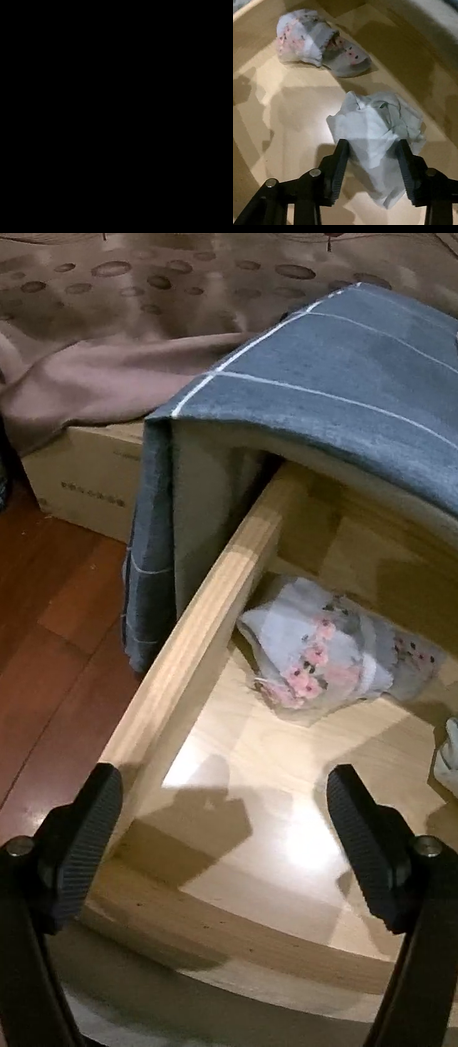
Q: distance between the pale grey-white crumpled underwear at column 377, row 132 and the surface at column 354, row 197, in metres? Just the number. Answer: 0.10
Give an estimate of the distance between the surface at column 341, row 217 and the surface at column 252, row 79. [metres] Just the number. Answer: 0.22
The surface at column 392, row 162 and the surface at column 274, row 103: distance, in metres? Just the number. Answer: 0.16
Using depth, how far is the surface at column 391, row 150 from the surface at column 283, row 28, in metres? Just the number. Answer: 0.18
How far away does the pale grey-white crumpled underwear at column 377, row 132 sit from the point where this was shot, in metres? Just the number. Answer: 0.12
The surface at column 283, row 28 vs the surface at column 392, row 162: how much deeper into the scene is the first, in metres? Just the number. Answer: 0.04
